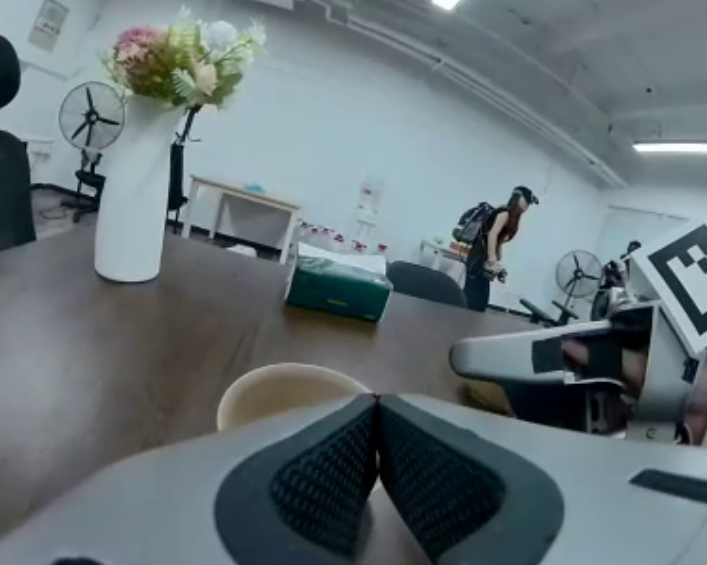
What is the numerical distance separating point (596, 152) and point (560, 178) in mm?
818

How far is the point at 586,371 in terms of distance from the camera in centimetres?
13.0

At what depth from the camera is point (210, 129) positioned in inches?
105.71

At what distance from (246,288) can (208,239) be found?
2.966 m

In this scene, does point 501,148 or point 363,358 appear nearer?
point 363,358

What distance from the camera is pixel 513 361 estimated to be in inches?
6.07

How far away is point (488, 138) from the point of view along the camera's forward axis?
3.211 metres

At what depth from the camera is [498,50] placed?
261.7cm

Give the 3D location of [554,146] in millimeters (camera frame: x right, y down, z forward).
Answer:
(3020, -2005, 3414)

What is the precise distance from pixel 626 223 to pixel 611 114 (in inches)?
67.49

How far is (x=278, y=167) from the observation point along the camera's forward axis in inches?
115.46

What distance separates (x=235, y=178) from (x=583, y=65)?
454.4cm

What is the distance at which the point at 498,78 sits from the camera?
9.360 feet

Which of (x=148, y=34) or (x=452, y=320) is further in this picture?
(x=452, y=320)

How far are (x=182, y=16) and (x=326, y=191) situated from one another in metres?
2.983

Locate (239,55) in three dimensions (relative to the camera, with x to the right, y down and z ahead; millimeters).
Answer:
(-146, -277, 279)

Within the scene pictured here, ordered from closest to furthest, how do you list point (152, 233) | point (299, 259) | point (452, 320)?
1. point (152, 233)
2. point (299, 259)
3. point (452, 320)

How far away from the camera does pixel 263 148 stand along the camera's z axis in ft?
9.346

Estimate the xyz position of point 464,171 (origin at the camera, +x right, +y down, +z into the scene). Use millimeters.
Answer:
(1393, -1398, 3270)

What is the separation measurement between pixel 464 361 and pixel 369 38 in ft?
12.417

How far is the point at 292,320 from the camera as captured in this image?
1.299 ft

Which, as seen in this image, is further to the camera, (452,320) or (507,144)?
(507,144)

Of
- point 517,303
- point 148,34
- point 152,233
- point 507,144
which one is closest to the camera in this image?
point 148,34
